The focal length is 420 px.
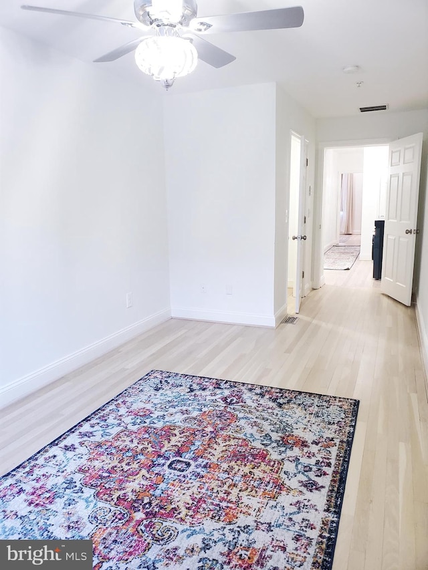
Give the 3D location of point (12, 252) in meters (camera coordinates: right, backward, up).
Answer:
(-1.39, -2.89, 0.22)

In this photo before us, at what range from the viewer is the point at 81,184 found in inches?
136

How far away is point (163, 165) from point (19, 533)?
382cm

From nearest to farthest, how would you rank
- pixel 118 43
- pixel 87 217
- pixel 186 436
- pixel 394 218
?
1. pixel 186 436
2. pixel 118 43
3. pixel 87 217
4. pixel 394 218

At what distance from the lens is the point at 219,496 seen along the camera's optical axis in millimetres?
1979

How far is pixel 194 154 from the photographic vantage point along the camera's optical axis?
15.1ft

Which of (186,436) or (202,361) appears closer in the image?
(186,436)

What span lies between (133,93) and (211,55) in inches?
77.3

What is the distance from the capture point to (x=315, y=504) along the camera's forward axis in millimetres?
1921

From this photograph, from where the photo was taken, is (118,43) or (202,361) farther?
(202,361)

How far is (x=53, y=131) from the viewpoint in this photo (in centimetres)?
314

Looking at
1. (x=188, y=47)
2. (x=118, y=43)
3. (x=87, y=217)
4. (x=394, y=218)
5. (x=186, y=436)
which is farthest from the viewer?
(x=394, y=218)

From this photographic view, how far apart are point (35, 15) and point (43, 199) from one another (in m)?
1.17

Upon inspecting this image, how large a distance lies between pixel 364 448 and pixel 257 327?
2.32 m

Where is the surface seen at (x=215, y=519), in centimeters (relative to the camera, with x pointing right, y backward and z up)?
(0, -183, -103)

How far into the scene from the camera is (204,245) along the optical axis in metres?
4.78

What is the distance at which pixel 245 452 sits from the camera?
2.32 meters

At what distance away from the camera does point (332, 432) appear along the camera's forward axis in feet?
8.23

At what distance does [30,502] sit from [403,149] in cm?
549

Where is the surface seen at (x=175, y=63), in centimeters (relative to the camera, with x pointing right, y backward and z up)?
(-18, -195, 103)

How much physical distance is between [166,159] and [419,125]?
340cm

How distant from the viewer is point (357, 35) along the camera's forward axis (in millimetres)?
2871

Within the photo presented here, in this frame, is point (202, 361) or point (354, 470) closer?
point (354, 470)
